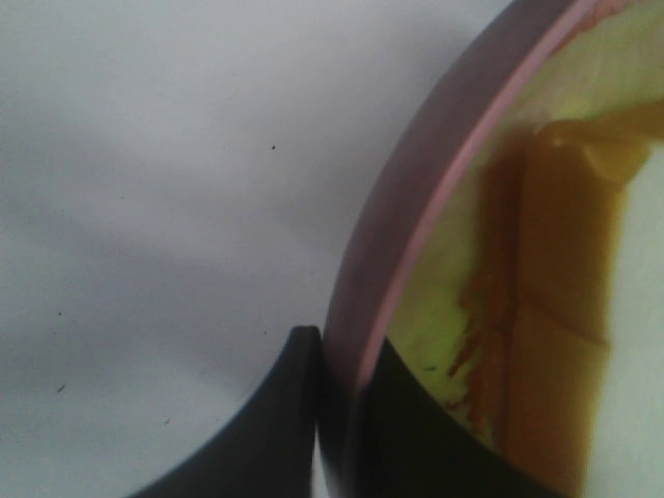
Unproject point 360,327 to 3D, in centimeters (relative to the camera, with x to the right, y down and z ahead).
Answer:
(0.5, 1.6, 8.3)

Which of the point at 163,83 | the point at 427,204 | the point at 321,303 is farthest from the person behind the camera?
the point at 321,303

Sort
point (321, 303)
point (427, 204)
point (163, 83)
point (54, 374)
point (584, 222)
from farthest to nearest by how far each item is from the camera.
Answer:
point (321, 303), point (54, 374), point (163, 83), point (584, 222), point (427, 204)

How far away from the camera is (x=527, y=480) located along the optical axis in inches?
2.46

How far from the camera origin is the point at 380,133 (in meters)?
0.241

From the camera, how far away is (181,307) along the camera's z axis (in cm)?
23.1

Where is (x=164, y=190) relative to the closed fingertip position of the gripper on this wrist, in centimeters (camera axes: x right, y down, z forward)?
(-6.7, -4.6, 8.6)

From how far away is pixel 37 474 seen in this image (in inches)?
9.14

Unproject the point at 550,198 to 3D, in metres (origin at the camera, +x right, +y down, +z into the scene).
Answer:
(0.043, -0.006, 0.102)

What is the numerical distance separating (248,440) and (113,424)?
7.84 inches

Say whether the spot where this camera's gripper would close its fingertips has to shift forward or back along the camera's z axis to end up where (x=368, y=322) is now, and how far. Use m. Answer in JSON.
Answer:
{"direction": "back", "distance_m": 0.039}

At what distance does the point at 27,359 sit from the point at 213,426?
3.85 inches

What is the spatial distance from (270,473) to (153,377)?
195 millimetres

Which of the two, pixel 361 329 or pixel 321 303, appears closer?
pixel 361 329

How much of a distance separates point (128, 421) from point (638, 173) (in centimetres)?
23.4

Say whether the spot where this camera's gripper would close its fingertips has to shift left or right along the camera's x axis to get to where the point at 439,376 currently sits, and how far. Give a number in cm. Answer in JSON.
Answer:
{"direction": "right", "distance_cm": 2.5}

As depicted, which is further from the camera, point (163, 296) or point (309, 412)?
point (163, 296)

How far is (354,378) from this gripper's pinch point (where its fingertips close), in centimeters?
3.4

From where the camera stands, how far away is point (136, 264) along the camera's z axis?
213mm

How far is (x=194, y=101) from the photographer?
0.198 meters

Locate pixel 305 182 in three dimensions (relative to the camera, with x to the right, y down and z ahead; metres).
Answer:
(-0.012, -0.021, 0.234)

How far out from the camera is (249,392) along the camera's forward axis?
10.61 inches

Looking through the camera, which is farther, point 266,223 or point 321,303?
point 321,303

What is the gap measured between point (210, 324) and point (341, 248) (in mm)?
73

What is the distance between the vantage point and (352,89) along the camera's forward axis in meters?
0.226

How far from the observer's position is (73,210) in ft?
0.637
